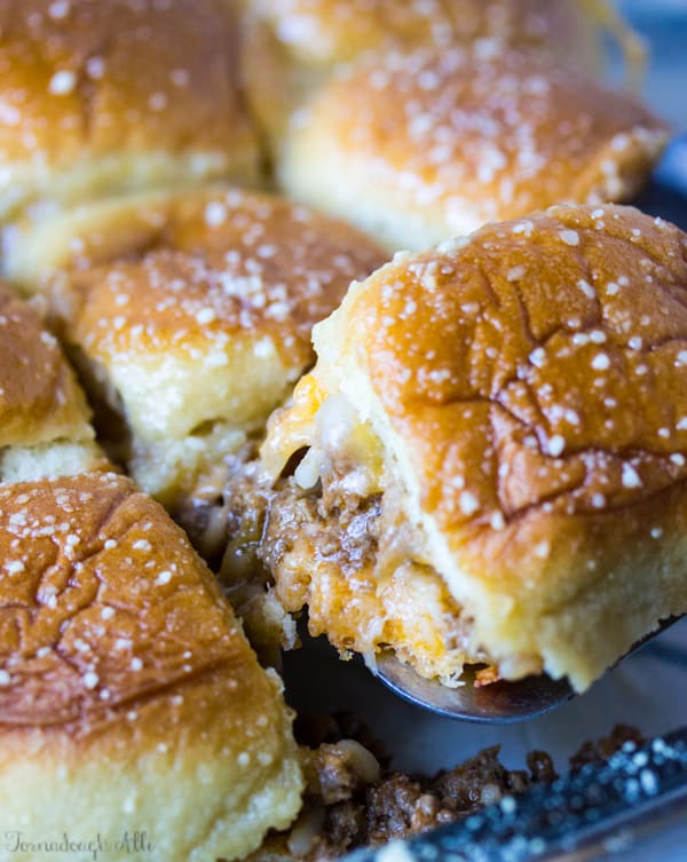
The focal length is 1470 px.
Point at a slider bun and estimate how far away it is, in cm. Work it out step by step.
Location: (462, 143)
Opposite edges: (283, 153), (664, 133)
Span in the image = √((664 − 283)² + (153 − 133)²) = 382 px
Real span ≈ 6.3 cm
Distance = focal length × real span / span in the image = 1470 × 6.3 / 382 = 24.2 cm
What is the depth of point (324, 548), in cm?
19.0
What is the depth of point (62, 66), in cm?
24.0
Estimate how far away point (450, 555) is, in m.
0.173
